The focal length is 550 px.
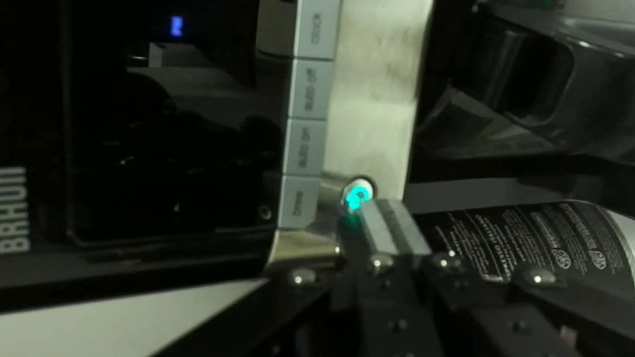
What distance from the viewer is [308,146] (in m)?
0.158

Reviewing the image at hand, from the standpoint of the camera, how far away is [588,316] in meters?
0.114

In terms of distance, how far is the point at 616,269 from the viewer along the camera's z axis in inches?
12.01

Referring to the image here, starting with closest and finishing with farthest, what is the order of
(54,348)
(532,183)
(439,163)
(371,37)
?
1. (371,37)
2. (439,163)
3. (532,183)
4. (54,348)

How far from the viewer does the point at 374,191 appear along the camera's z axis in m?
0.174

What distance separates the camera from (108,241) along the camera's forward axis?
0.138 metres

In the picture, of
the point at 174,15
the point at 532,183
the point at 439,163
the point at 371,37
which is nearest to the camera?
the point at 174,15

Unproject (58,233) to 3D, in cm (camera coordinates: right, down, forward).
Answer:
(-6.4, 1.3, 13.1)

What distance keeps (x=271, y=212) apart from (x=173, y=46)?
5.5 centimetres

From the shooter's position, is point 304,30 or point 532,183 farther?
point 532,183

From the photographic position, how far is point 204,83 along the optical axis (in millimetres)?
139

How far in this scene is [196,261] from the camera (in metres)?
0.153

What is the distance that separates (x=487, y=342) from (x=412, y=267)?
37 millimetres

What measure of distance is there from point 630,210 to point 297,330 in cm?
25.2

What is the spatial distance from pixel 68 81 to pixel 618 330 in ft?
0.416

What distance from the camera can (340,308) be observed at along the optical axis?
123mm

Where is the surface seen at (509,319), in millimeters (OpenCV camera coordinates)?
(35, 26, 104)

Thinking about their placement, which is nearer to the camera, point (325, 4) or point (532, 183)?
point (325, 4)

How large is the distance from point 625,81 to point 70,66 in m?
0.147

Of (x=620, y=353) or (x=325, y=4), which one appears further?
(x=325, y=4)

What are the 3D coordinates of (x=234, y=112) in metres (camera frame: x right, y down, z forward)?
(-0.022, -0.018, 0.145)

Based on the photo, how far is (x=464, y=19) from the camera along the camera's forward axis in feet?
0.628

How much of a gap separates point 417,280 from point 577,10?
140 millimetres
